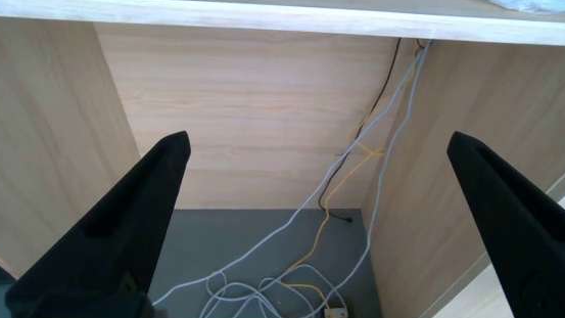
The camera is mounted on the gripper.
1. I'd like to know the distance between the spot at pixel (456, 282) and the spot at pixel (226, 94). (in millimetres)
673 millimetres
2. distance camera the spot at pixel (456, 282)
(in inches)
26 inches
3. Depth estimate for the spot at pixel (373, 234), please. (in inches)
44 inches
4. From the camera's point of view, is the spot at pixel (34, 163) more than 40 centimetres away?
Yes
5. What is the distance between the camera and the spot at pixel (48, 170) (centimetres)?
61 centimetres
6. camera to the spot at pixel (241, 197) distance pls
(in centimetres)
120 centimetres
